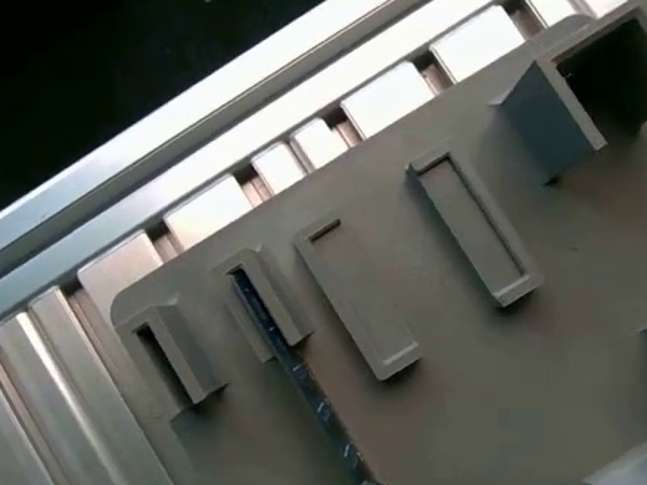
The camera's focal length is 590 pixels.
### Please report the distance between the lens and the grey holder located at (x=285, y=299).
Judging by eye, the grey holder located at (x=285, y=299) is 19.7 cm from the camera.

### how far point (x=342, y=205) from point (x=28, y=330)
A string stretched from point (x=342, y=205) to point (x=28, y=330) would measure 12.8 cm.

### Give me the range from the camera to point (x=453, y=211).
Point (x=453, y=211) lies at roughly 20.0 cm from the camera.

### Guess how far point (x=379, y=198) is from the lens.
In this image, the depth of point (x=379, y=198) is roughly 21.1 cm.

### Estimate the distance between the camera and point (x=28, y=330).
In this image, the depth of point (x=28, y=330) is roughly 21.7 cm.

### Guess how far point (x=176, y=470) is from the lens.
Along the camera's viewing axis, point (x=176, y=470) is 20.9 cm out.

